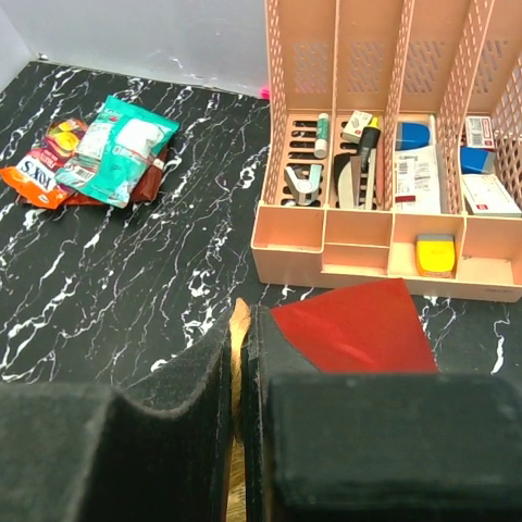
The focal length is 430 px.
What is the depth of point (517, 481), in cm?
3.0
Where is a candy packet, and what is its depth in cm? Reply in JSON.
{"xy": [127, 136], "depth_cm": 64.3}
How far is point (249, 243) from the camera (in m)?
0.605
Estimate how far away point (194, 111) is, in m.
0.755
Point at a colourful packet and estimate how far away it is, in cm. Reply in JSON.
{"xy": [33, 178], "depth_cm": 68.1}
